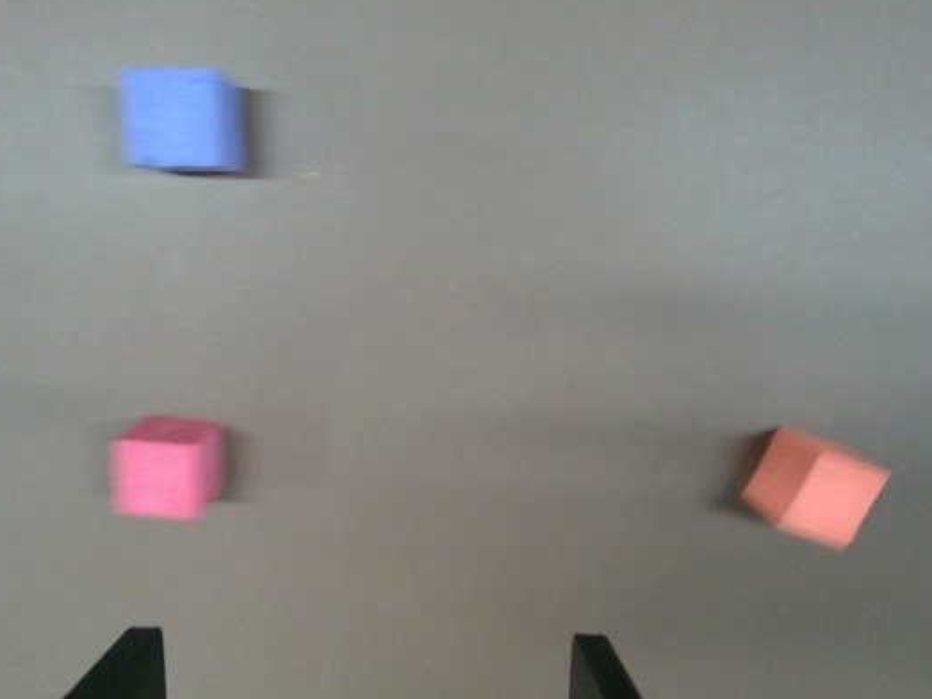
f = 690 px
Find the distance between the pinkish-red cube seen at (x=166, y=457) and the camera. In centimeters, please. Leave out the unit.
Answer: 50.2
Which ways, and how much each, should the gripper shift so its fingertips land on the purple-blue cube seen at (x=182, y=113), in centimeters? Leave out the unit. Count left and down and forward as positive.
Answer: (13.6, -22.7, 29.4)
On which side, left or right, of the fingers is the pinkish-red cube seen at (x=166, y=457)?
Answer: left
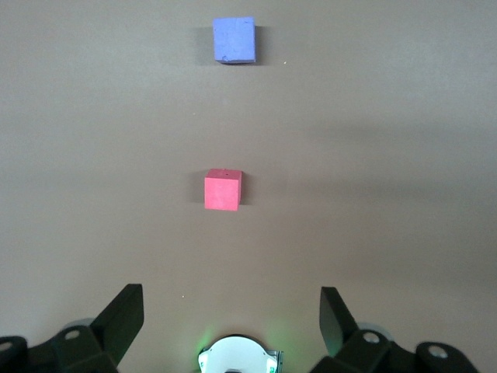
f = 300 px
Find the distance between the purple-blue cube seen at (x=234, y=33) and the camera. In centimeters, please. Leave out the unit.
Answer: 45.0
Which ways, and how much each, should the gripper shift so its fingertips land on the pinkish-red cube seen at (x=223, y=183), in centimeters? Leave out the unit. Use signs: + is left and down and forward.
Answer: (3.9, -4.2, 36.7)
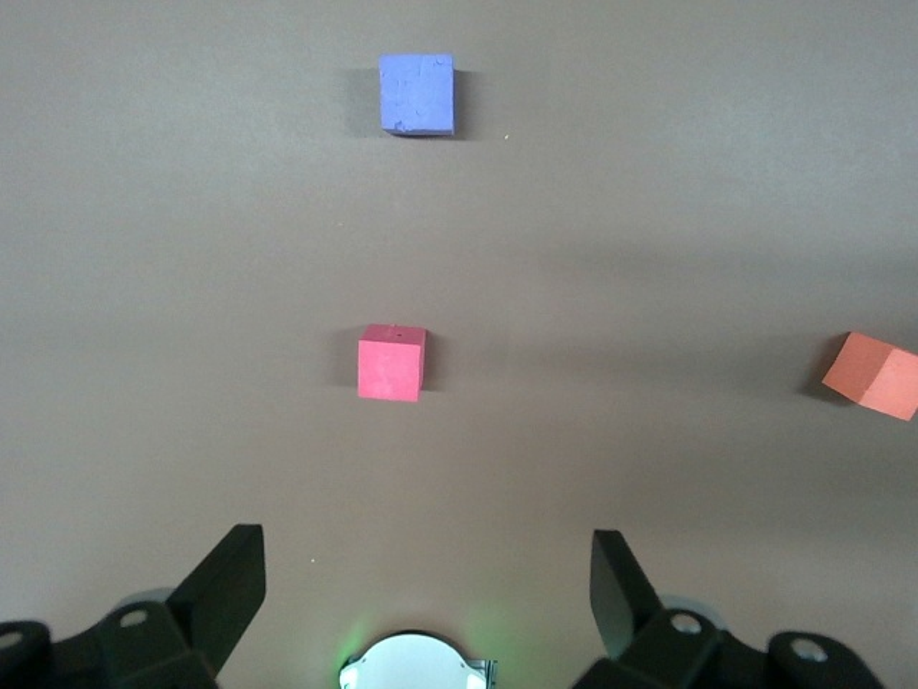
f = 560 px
Find the distance between the pinkish-red cube seen at (x=390, y=350) and the camera. In centimeters, please. Leave out the unit.
Answer: 53.4
Which ways, and how much each, should the gripper shift so its fingertips land on the purple-blue cube seen at (x=416, y=82), in centimeters? Leave out the unit. Use signs: + is left and down and forward.
Answer: (3.0, -26.0, 32.4)
